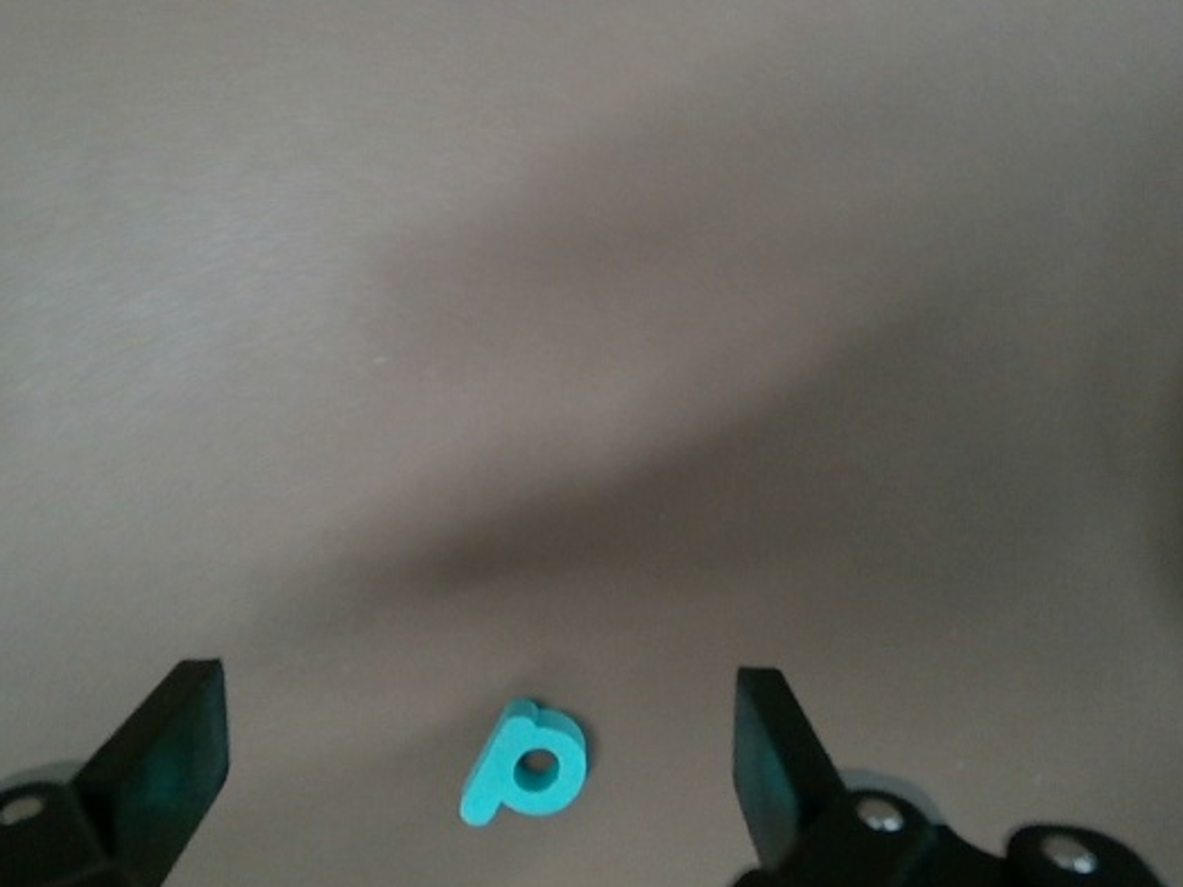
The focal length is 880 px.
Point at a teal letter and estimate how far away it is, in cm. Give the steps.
Location: (537, 793)
Edges: (482, 751), (575, 798)
Apparent size = √((575 − 482)² + (798 − 751)²) = 104 px
Real size ≈ 2.6 cm
Distance = focal length × real size / apparent size = 880 × 2.6 / 104 = 22.0 cm
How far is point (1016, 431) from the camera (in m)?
0.21
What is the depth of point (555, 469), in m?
0.21
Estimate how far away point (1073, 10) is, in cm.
19.3
